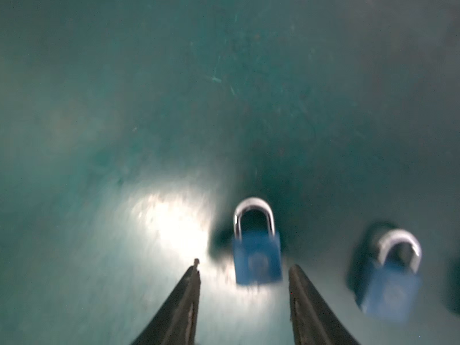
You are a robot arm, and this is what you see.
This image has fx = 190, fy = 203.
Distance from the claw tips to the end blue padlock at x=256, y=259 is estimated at 10 millimeters.
